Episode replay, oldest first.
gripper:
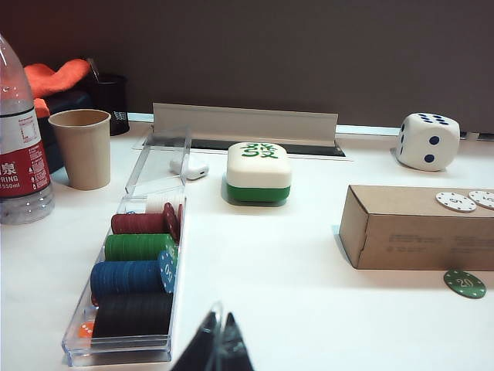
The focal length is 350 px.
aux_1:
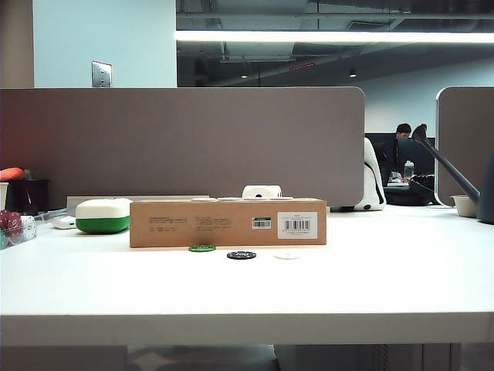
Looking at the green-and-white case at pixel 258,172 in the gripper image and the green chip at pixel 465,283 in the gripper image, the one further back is the green-and-white case.
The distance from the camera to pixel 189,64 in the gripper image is 68.2 centimetres.
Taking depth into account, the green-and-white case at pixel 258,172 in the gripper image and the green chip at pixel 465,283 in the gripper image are 25.4 centimetres apart.
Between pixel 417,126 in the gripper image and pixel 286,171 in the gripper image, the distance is 28.4 centimetres.
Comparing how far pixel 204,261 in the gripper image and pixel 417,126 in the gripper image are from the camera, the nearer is pixel 204,261 in the gripper image.
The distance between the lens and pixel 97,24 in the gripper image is 64.6 centimetres.
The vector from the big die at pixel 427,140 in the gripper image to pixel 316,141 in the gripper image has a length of 20.4 centimetres.
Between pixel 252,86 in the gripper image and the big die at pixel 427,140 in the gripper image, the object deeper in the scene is pixel 252,86 in the gripper image.
